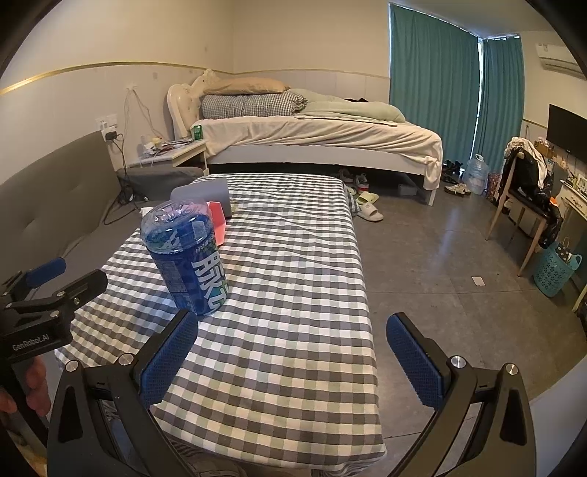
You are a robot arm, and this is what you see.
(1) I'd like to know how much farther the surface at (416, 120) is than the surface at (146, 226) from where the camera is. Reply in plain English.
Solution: Taking the surface at (146, 226) as the reference, the surface at (416, 120) is farther away by 232.5 cm.
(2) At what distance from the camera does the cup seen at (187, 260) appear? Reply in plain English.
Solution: From the viewpoint of this photo, the cup seen at (187, 260) is 18.1 cm away.
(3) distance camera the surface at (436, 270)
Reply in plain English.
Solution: In camera coordinates, the surface at (436, 270) has a depth of 101.7 cm.
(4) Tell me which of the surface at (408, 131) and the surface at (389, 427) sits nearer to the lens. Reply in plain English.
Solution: Comparing how far the surface at (408, 131) and the surface at (389, 427) are from the camera, the nearer is the surface at (389, 427).
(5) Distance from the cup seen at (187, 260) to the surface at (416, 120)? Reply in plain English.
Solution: Taking depth into account, the surface at (416, 120) and the cup seen at (187, 260) are 346.4 cm apart.
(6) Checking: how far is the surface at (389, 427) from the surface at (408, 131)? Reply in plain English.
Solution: The surface at (408, 131) lies at a distance from the surface at (389, 427) of about 173.6 cm.
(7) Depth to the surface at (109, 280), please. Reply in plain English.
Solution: From the lens, the surface at (109, 280) is about 24.9 cm away.
